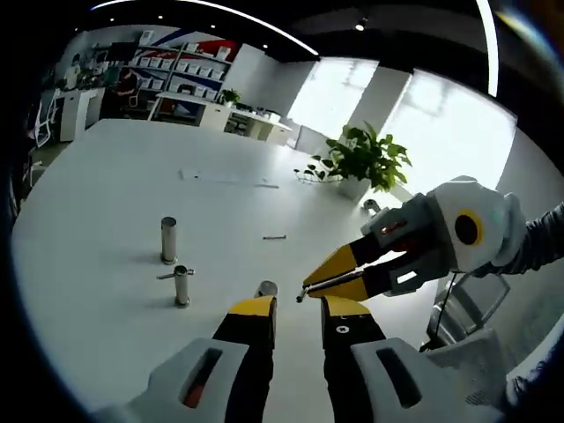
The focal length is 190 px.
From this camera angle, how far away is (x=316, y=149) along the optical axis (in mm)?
1756

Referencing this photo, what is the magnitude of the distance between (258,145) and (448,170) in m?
2.29

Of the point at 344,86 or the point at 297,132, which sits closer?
the point at 344,86

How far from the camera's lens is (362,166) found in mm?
730

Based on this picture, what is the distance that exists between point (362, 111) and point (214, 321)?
304.6cm

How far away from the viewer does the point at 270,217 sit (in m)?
0.42

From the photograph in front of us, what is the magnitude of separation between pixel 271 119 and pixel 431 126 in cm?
290.5

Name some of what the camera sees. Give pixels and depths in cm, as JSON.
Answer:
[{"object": "loose cotter pin", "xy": [274, 236], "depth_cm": 36.2}, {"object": "thin cotter pin", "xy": [322, 284], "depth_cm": 14.9}]

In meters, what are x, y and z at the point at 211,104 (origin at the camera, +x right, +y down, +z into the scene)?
(-1.199, -1.621, 2.164)

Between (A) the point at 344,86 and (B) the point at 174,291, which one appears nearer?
(B) the point at 174,291

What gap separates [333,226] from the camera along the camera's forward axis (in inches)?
20.44

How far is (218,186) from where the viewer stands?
424 millimetres

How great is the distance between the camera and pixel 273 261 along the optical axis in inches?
12.04

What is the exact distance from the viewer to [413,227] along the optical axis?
13.6cm

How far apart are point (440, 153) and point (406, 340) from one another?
2.49 m

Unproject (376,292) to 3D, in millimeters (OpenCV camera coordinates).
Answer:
(67, 62, 132)

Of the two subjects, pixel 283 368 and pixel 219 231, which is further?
pixel 219 231

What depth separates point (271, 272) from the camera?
0.28 metres
